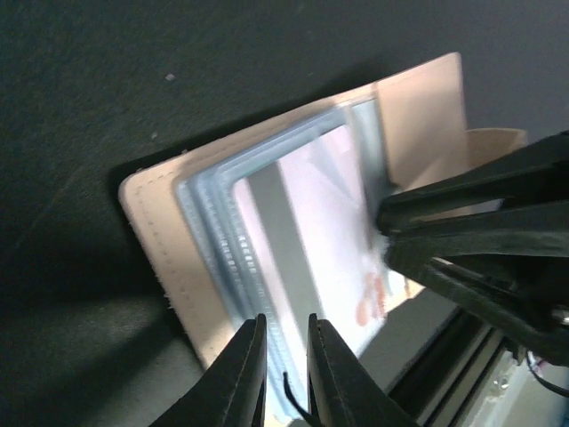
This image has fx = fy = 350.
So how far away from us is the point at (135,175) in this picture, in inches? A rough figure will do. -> It's about 3 inches away.
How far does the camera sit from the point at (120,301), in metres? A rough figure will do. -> Roughly 0.09 metres from the viewpoint.
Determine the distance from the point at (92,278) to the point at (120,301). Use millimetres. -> I'd say 9 millimetres.
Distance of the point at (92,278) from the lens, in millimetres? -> Close to 83 millimetres.
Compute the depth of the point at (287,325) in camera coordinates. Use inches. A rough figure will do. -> 4 inches or so.
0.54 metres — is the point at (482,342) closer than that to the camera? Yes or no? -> Yes.
